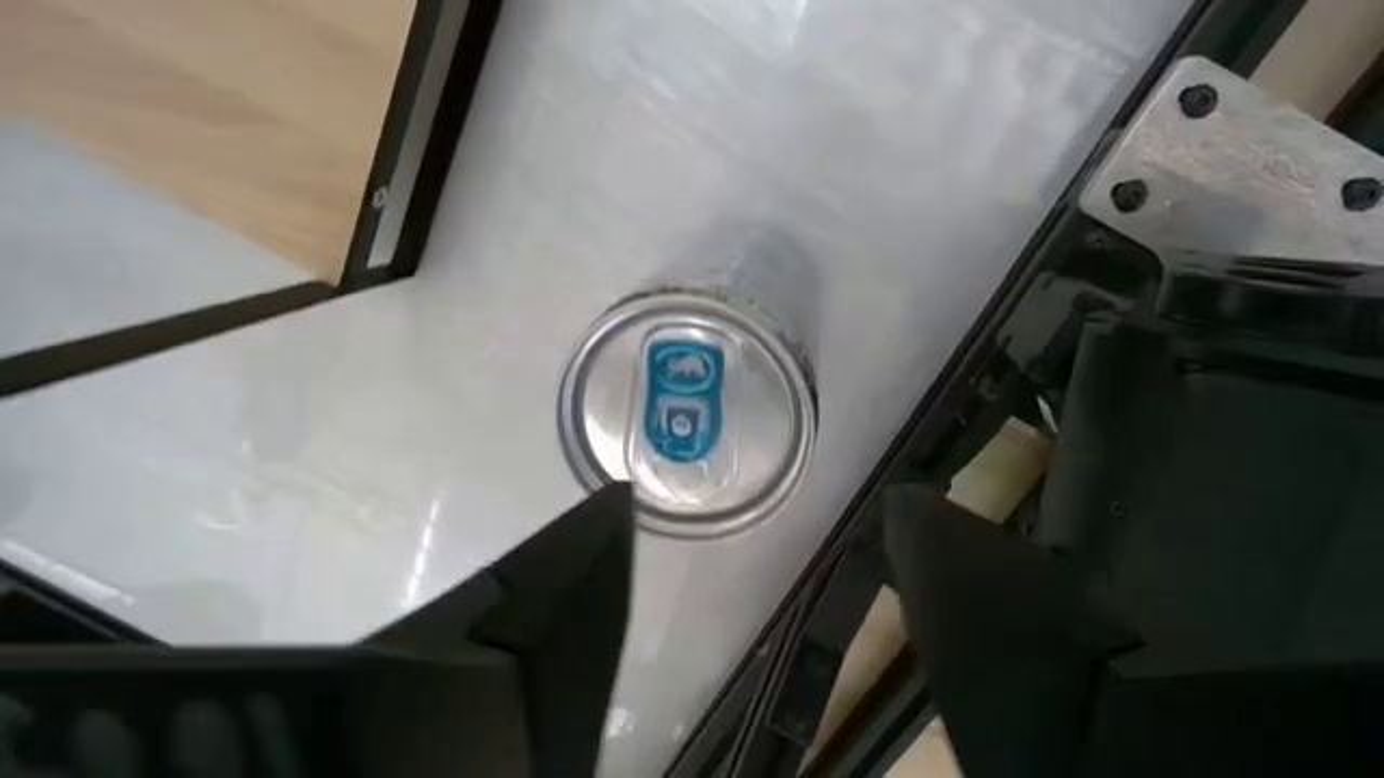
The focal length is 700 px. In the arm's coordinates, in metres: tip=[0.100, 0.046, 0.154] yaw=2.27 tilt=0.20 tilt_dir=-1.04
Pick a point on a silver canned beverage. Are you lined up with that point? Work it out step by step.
Silver canned beverage: pixel (688, 390)
Spot straight below the gripper: (783, 446)
Error right in the image ≈ -0.019 m
Error up in the image ≈ 0.010 m
Image right, in the arm's axes = (cos(yaw), sin(yaw)) = (cos(2.27), sin(2.27)) = (-0.644, 0.765)
Image up, in the arm's axes = (-sin(yaw), cos(yaw)) = (-0.765, -0.644)
Move = error right × image right + error up × image up = -0.019 × (-0.644, 0.765) + 0.010 × (-0.765, -0.644) = (0.005, -0.021) m
Target = tip + move = (0.100, 0.046) + (0.005, -0.021) = (0.105, 0.025) m
Distance to move = √(0.005² + (-0.021)²) = 0.022 m
Lined up (within 0.02 m)? 0.022 ≥ 0.02, so no
